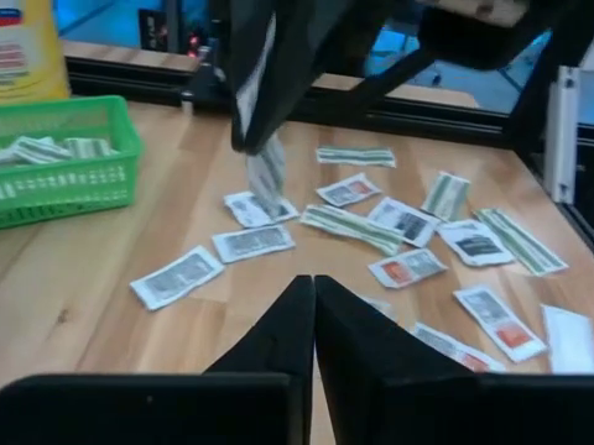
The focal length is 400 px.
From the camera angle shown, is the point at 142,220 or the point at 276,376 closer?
the point at 276,376

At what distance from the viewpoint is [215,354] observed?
0.246 metres

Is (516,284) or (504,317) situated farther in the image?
(516,284)

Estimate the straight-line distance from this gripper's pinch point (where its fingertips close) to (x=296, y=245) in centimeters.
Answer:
22.3

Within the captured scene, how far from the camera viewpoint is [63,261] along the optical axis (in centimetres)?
28.6

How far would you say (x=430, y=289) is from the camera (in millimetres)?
314

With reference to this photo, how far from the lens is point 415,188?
16.76 inches

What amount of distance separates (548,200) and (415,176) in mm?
144

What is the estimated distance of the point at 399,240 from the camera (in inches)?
13.87

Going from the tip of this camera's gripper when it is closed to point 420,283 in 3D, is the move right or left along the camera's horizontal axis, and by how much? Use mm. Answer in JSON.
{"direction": "right", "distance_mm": 91}

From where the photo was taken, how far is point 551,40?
0.446 meters

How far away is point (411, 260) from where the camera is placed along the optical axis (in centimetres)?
33.6

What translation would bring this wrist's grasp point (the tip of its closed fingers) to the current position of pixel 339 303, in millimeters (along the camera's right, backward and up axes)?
(4, 23, 3)

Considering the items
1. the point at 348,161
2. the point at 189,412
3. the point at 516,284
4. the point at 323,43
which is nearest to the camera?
the point at 189,412

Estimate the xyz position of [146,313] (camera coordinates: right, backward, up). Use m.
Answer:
(-0.101, -0.262, -0.061)

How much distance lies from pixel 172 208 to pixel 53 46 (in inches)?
8.58

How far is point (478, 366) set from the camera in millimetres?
264

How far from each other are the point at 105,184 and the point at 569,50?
1.616 ft

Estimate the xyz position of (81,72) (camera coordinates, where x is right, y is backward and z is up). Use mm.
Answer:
(-287, -518, 200)

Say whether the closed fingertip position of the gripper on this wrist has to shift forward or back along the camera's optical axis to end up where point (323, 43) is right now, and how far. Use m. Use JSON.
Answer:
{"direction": "forward", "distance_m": 0.045}

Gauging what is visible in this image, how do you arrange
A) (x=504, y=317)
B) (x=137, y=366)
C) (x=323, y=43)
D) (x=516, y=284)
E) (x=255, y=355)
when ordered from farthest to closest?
1. (x=516, y=284)
2. (x=504, y=317)
3. (x=137, y=366)
4. (x=323, y=43)
5. (x=255, y=355)

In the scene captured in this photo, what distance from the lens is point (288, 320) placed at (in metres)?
0.077

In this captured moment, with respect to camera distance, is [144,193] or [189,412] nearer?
[189,412]

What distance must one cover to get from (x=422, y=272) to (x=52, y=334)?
0.880ft

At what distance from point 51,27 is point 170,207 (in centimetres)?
22.2

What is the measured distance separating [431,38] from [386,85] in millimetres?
320

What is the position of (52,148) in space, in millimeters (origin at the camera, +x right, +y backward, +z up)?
(-221, -350, 67)
